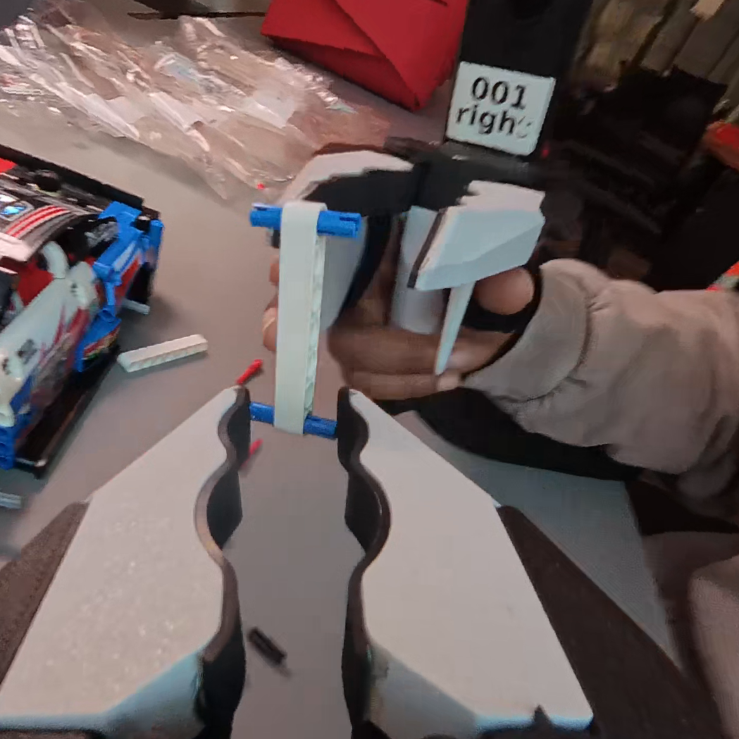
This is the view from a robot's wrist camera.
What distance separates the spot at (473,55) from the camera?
260 millimeters.
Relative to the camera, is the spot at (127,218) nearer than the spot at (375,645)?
Nope.
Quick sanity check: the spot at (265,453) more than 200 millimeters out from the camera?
Yep.
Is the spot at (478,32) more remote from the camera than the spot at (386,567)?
Yep.
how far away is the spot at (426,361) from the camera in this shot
260 millimeters.
